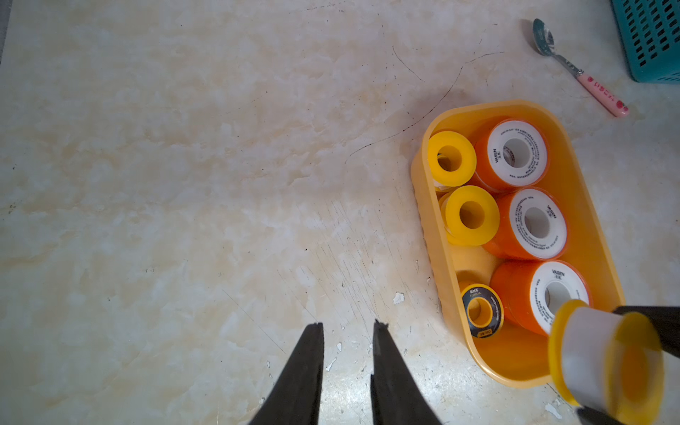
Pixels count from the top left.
Depth reading at point 259,104, in cm?
Answer: Roughly 28.8 centimeters from the viewpoint.
Give me the depth of point 211,36. Answer in cm.
Answer: 29.9 centimeters, roughly.
How far is point 528,372 from where the picture was taken, in cm?
Answer: Its depth is about 20.7 centimeters.
From the camera, how far is point 403,343, in cm?
Answer: Roughly 25.6 centimeters.
Would point 571,198 be more than 40 centimeters from the camera in this shot? True or false?
Answer: false
Tell me if point 79,389 is nearer to the camera than 11 centimeters. True or false?
Answer: false
